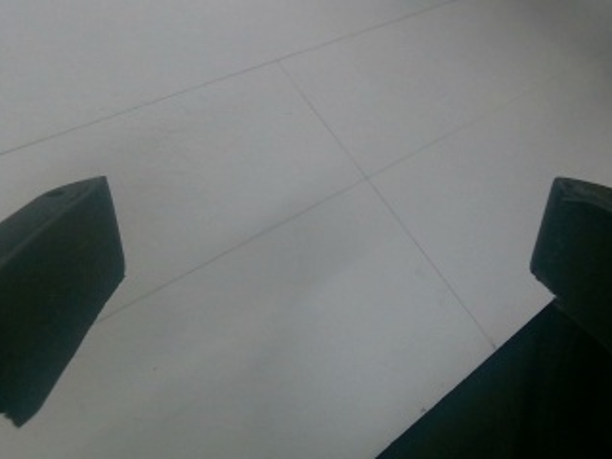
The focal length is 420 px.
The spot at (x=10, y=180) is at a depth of 0.18 meters.
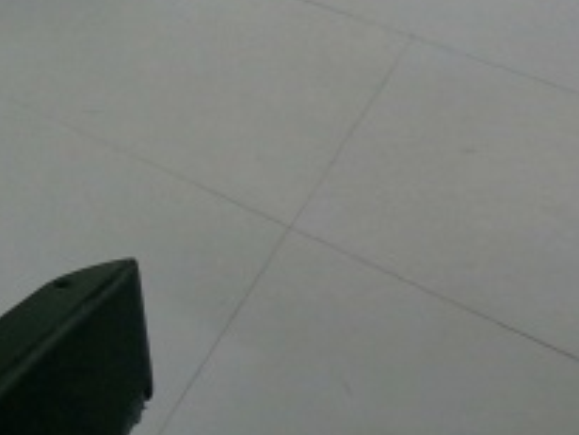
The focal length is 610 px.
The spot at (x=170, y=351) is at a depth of 0.20 meters.
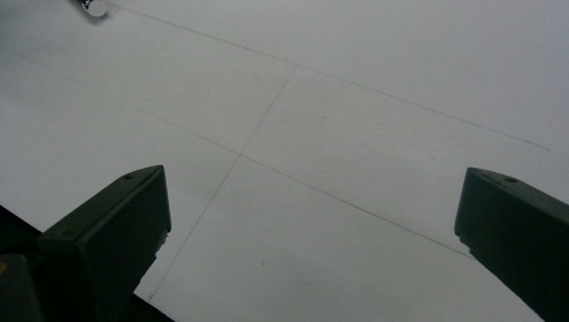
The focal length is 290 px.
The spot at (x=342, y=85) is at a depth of 0.23 meters.
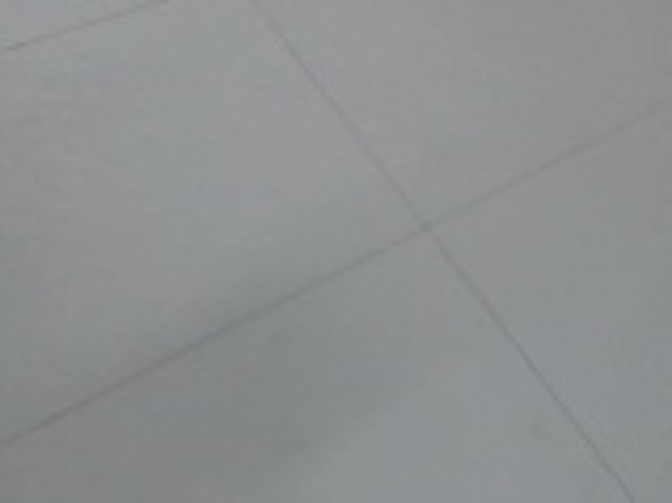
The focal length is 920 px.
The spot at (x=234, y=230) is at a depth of 0.22 meters.
